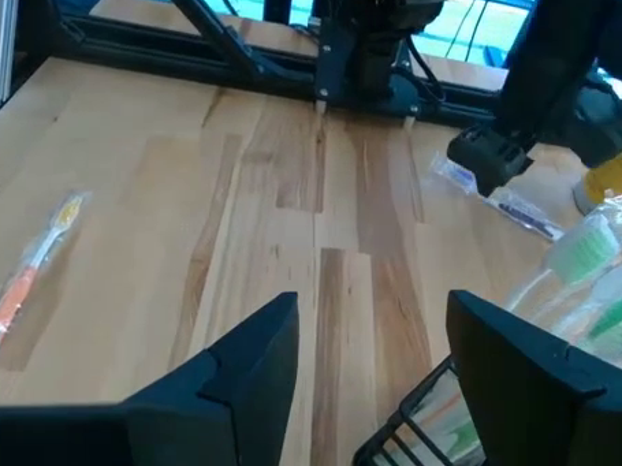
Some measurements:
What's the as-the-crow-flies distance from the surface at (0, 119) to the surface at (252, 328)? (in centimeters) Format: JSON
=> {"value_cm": 45.3}
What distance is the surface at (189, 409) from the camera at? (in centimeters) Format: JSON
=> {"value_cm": 5.6}
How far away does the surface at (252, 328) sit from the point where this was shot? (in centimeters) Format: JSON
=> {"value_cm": 8.3}
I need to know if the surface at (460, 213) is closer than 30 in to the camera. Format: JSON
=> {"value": true}
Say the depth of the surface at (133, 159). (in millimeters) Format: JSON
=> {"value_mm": 414}
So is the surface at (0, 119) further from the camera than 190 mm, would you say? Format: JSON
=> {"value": true}
